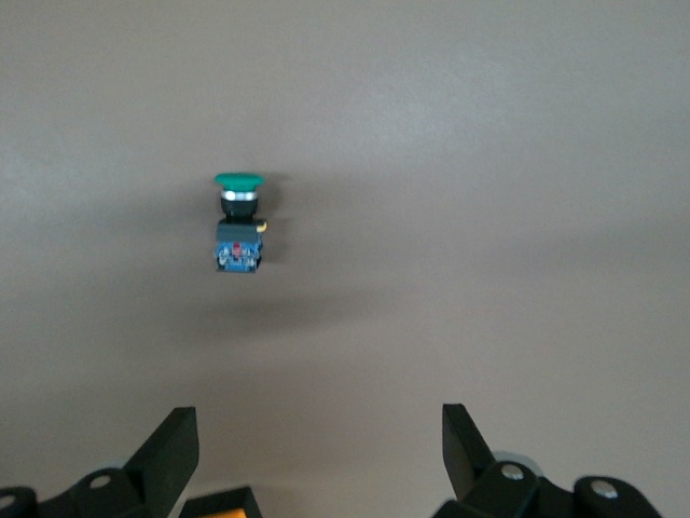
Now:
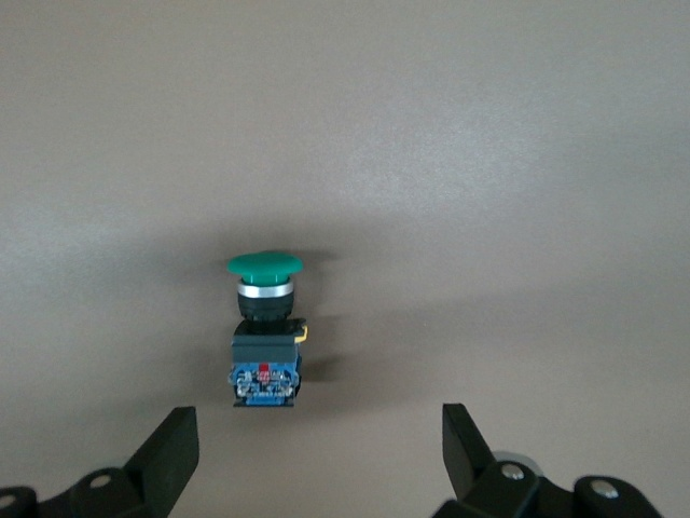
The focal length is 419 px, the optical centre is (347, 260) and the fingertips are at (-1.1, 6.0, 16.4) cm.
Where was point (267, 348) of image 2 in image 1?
[239, 233]
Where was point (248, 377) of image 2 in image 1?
[226, 252]
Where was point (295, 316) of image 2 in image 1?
[259, 217]
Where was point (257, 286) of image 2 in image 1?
[233, 192]
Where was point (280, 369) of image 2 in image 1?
[247, 247]
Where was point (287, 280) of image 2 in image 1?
[254, 189]
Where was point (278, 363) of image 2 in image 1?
[246, 243]
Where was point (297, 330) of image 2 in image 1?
[259, 223]
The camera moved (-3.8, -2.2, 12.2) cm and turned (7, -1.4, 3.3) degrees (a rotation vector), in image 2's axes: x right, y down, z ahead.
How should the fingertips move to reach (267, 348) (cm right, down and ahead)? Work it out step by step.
Same point in image 1: (239, 233)
Lens distortion: small
Corrected for the turn = (239, 233) rotated by (-7, 1.4, -3.3) degrees = (250, 290)
Shift in y = 290 − 348 = -58 px
Pixels from centre = 290 − 260 = 30 px
Depth = (focal length × move down − pixels from centre × move ahead) / shift = (419 × (-2.2) − 30 × 12.2) / (-58) = (-921.8 − 366) / (-58) = -1287.8 / (-58) = 22.2 cm
Right of the camera = (x − centre x) × depth / focal length = (267 − 347) × 22.2 / 419 = -4.2 cm
Down from the camera = (y − centre y) × depth / focal length = (348 − 260) × 22.2 / 419 = 4.7 cm
Offset = (right, down, depth) − fingertips = (-4.2, 4.7, 22.2) − (-1.1, 6.0, 16.4) = (-3.1, -1.3, 5.8) cm
Between the fingers? no
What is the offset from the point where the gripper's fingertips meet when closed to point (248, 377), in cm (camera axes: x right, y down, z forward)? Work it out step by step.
Same point in image 1: (226, 252)
Lens distortion: small
Corrected for the turn = (226, 252) rotated by (-7, 1.4, -3.3) degrees = (238, 310)
Shift in y = 310 − 377 = -67 px
Pixels from centre = 310 − 260 = 50 px
Depth = (focal length × move down − pixels from centre × move ahead) / shift = (419 × (-2.2) − 50 × 12.2) / (-67) = (-921.8 − 610) / (-67) = -1531.8 / (-67) = 22.9 cm
Right of the camera = (x − centre x) × depth / focal length = (248 − 347) × 22.9 / 419 = -5.4 cm
Down from the camera = (y − centre y) × depth / focal length = (377 − 260) × 22.9 / 419 = 6.4 cm
Offset = (right, down, depth) − fingertips = (-5.4, 6.4, 22.9) − (-1.1, 6.0, 16.4) = (-4.3, 0.4, 6.5) cm
Between the fingers? no
